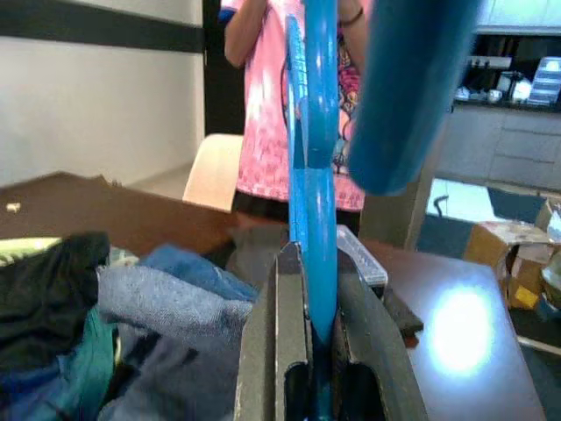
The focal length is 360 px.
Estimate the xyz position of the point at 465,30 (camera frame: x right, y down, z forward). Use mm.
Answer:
(27, -26, 52)

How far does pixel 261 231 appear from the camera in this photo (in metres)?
0.668

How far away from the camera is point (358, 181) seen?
2.95 inches

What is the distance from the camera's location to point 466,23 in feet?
0.169

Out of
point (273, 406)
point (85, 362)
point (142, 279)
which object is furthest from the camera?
point (85, 362)

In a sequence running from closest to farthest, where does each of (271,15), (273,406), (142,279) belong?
(273,406), (142,279), (271,15)

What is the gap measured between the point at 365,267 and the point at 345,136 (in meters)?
0.388

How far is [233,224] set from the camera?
730 mm

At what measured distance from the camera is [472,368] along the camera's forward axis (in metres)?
0.399

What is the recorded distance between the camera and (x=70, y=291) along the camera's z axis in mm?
383

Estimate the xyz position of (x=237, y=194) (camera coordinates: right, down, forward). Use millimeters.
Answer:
(-103, -30, 868)

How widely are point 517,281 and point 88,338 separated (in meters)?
1.721

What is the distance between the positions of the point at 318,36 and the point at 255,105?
0.779 meters

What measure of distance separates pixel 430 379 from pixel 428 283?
190 millimetres

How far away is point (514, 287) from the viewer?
1539mm

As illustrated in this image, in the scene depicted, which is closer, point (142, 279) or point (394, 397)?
point (394, 397)

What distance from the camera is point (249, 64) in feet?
2.873

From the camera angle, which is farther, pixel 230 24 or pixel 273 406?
pixel 230 24

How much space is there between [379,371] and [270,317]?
0.079 feet

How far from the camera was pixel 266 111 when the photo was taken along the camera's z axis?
0.807 m

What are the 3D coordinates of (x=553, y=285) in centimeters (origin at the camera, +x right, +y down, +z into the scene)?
(103.3, 29.8, 133.9)

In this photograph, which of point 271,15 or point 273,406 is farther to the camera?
point 271,15

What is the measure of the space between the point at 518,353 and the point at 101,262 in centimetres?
49.9
